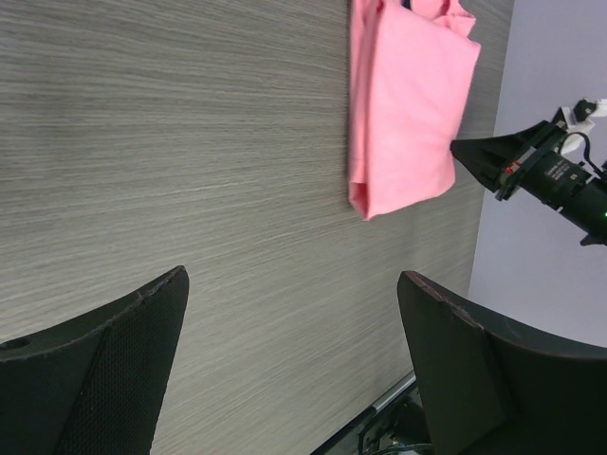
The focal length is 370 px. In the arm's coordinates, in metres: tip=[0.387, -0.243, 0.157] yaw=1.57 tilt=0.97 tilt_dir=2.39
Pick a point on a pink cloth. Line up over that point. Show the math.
Pink cloth: pixel (413, 57)
Where the gripper would land: (147, 223)
Offset right in the image ~ 0.267 m
Offset up in the image ~ 0.137 m
Image right, in the arm's axes = (cos(yaw), sin(yaw)) = (cos(1.57), sin(1.57)) = (0.001, 1.000)
Image up, in the arm's axes = (-sin(yaw), cos(yaw)) = (-1.000, 0.001)
Move = offset right * image right + offset up * image up = 0.267 * (0.001, 1.000) + 0.137 * (-1.000, 0.001) = (-0.137, 0.267) m
New position = tip + move = (0.387, -0.243) + (-0.137, 0.267) = (0.250, 0.024) m
Distance to move = sqrt((-0.137)**2 + 0.267**2) = 0.300 m
Lined up before the move (within 0.02 m)? 0.300 >= 0.02, so no
